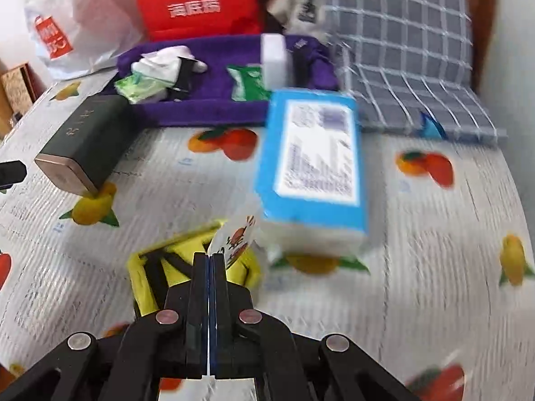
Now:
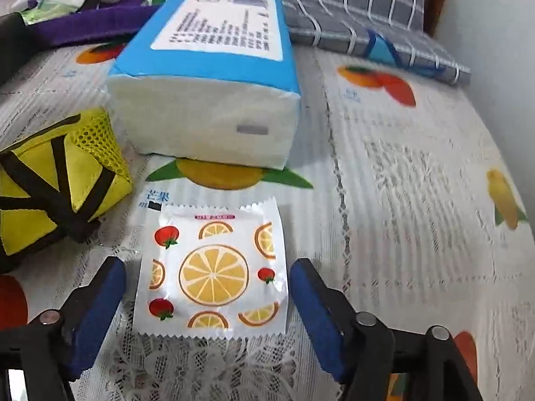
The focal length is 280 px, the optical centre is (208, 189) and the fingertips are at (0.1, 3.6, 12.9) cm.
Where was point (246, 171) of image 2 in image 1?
[328, 261]
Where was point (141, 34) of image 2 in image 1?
[261, 167]
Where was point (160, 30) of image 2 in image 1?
[276, 168]
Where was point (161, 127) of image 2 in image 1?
[278, 237]
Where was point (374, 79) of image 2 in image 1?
[422, 165]
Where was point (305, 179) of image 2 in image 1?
[365, 265]
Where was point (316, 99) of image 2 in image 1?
[377, 191]
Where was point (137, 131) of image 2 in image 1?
[260, 236]
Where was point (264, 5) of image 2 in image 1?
[344, 128]
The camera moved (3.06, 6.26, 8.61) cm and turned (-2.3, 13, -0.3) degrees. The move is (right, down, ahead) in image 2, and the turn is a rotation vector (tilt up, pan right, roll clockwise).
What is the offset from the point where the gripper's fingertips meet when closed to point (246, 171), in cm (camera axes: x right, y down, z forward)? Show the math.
Same point in image 1: (328, 261)
Lens distortion: too large to triangulate
Estimated depth: about 15.1 cm
Right of the camera = (x - centre x) * depth / focal length = (246 - 208) * 15.1 / 280 = 2.0 cm
Down from the camera = (y - centre y) * depth / focal length = (171 - 189) * 15.1 / 280 = -1.0 cm
Offset = (right, down, depth) - fingertips = (2.0, -1.0, 15.1) - (0.1, 3.6, 12.9) = (1.9, -4.6, 2.2) cm
Between the fingers? no
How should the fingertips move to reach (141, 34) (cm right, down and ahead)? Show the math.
Same point in image 1: (261, 167)
Lens distortion: too large to triangulate
Estimated depth: about 13.5 cm
Right of the camera: about -3.7 cm
Down from the camera: about -8.6 cm
Offset = (right, down, depth) - fingertips = (-3.7, -8.6, 13.5) - (0.1, 3.6, 12.9) = (-3.8, -12.2, 0.6) cm
Between the fingers? no
